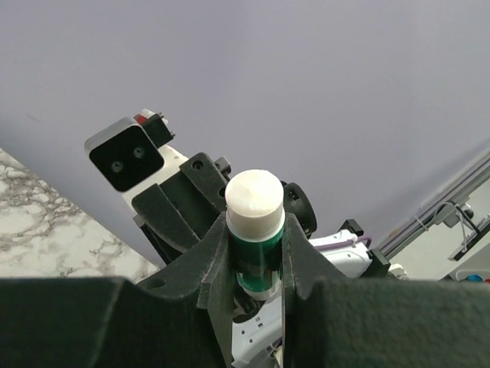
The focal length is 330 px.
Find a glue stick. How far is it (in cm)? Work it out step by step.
Location: (253, 194)
Opposite edges: (230, 236), (281, 234)
Size in pixels = √((281 − 230)² + (236 − 234)²) = 51 px
True size ≈ 1.7 cm
Depth = focal length × true size ÷ size in pixels = 330 × 1.7 ÷ 51 = 11.0 cm
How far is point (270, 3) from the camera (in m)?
0.641
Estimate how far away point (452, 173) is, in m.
0.783
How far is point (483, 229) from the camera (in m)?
0.723
